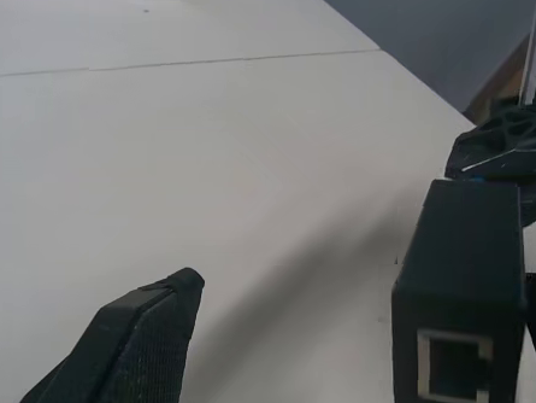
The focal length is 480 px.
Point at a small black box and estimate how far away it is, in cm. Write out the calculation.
Pixel: (458, 293)
Edges: (393, 357), (519, 357)
Span in pixels = 519 - 393 = 126 px
True span ≈ 2.0 cm
Distance from the camera = focal length × true span / span in pixels = 480 × 2.0 / 126 = 7.6 cm
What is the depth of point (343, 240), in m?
0.301
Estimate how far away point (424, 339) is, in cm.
7.8
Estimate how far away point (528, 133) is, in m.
0.142
